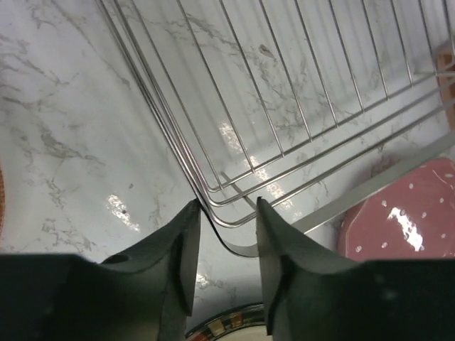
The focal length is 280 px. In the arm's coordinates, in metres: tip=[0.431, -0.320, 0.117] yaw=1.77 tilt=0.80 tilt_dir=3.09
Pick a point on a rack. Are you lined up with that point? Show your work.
Rack: pixel (226, 174)
Where the gripper would land if it went straight down: (201, 180)
Error right in the picture ≈ 0.023 m
Error up in the picture ≈ 0.003 m
Picture right, in the arm's axes = (cos(yaw), sin(yaw)) = (cos(1.77), sin(1.77)) = (-0.198, 0.980)
Picture up, in the arm's axes = (-sin(yaw), cos(yaw)) = (-0.980, -0.198)
Move = error right · picture right + error up · picture up = 0.023 · (-0.198, 0.980) + 0.003 · (-0.980, -0.198) = (-0.007, 0.022) m
Target = tip + move = (0.431, -0.320) + (-0.007, 0.022) = (0.424, -0.298) m
Distance to move = √((-0.007)² + 0.022²) = 0.023 m
Lined up (within 0.02 m)? 0.023 ≥ 0.02, so no
